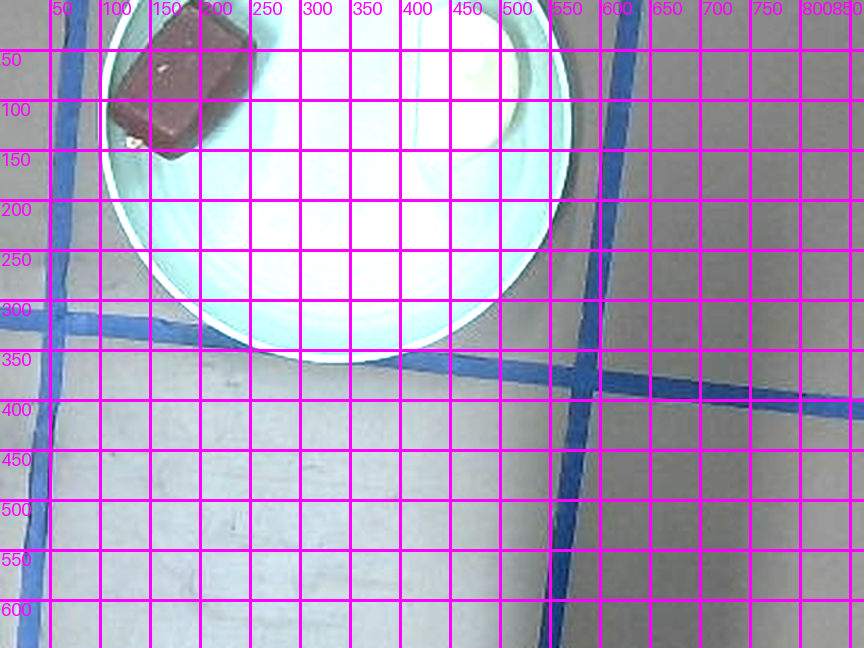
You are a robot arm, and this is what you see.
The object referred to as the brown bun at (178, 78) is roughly 63 mm long.
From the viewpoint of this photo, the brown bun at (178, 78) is 451 mm away.
